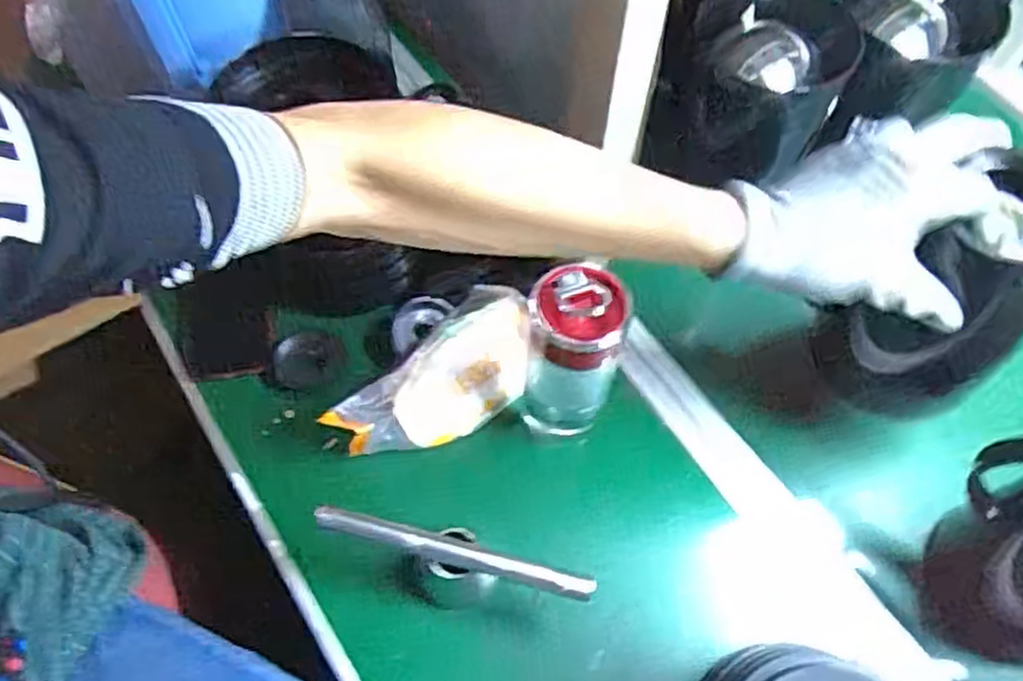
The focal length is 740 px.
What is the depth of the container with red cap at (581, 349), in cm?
54.8
